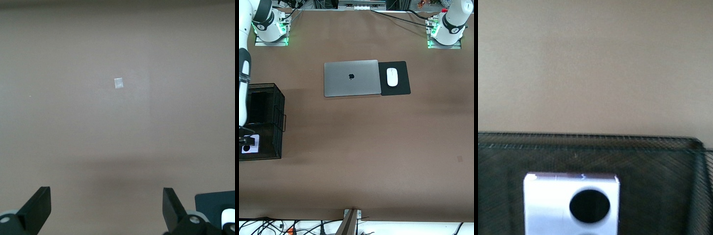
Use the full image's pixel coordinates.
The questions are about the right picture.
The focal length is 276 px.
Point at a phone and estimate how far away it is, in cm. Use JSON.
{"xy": [570, 226], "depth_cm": 21.9}
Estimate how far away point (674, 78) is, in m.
0.28
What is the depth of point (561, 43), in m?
0.27
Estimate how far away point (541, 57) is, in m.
0.28
